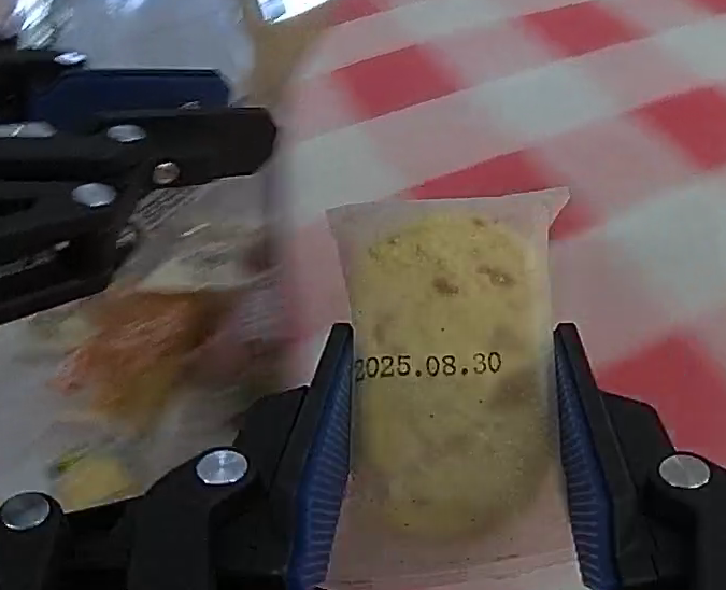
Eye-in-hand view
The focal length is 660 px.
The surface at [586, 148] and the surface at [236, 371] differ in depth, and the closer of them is the surface at [586, 148].
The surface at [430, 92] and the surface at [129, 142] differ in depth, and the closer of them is the surface at [129, 142].
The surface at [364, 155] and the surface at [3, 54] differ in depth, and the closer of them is the surface at [3, 54].
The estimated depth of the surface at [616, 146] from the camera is 27 centimetres.
